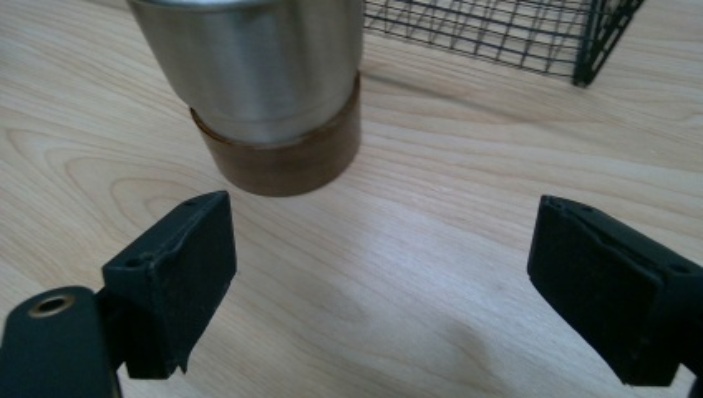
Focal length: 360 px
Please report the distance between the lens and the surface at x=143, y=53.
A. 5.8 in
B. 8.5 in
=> B
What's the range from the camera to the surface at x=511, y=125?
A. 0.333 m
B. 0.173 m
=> B
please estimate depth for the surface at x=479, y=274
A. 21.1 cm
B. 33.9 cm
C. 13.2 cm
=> C
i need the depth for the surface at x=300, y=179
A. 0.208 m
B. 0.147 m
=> B
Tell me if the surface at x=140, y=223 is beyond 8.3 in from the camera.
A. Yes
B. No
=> B
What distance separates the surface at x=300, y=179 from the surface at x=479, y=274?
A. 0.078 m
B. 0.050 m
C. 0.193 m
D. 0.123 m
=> A
